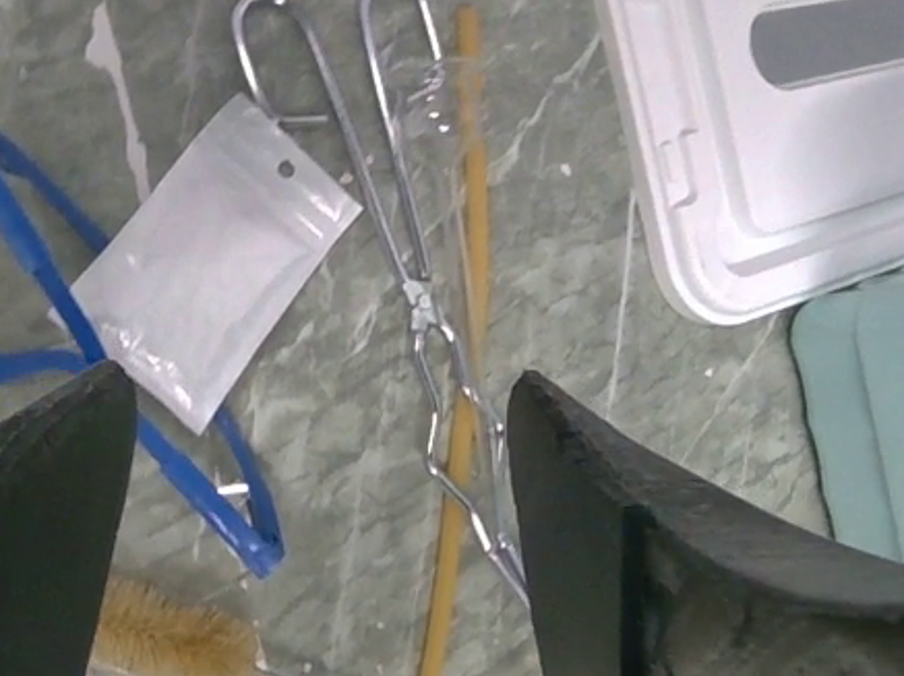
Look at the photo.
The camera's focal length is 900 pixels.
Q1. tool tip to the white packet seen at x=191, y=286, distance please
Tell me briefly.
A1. Measured from the fingertips, the white packet seen at x=191, y=286 is 0.142 m away.

